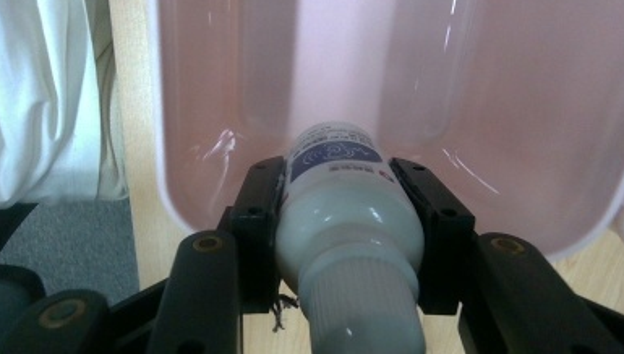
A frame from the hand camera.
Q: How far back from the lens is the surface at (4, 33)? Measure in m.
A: 0.209 meters.
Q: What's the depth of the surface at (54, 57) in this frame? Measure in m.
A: 0.226 meters.
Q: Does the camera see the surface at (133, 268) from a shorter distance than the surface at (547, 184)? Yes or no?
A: No.
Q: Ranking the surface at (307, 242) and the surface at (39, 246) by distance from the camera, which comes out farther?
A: The surface at (39, 246).
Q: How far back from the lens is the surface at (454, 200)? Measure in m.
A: 0.082 meters.
